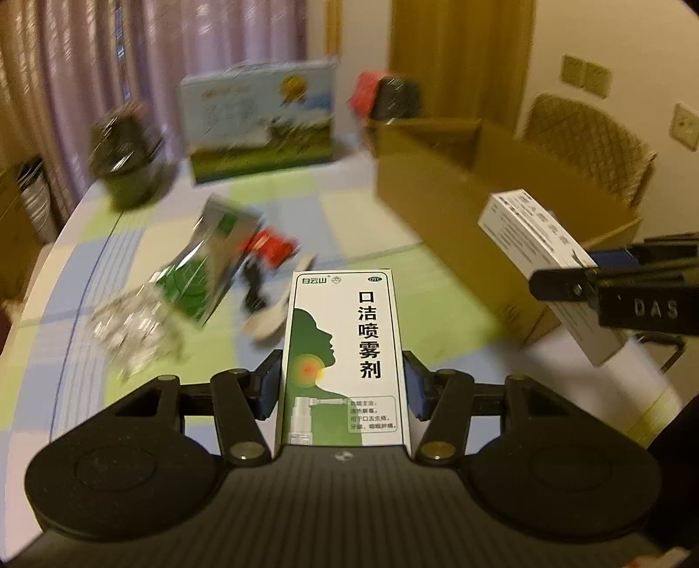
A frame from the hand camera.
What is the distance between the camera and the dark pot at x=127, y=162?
About 430 millimetres.
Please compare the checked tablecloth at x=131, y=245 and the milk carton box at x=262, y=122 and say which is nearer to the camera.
The checked tablecloth.
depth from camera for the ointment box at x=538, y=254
About 169 millimetres.
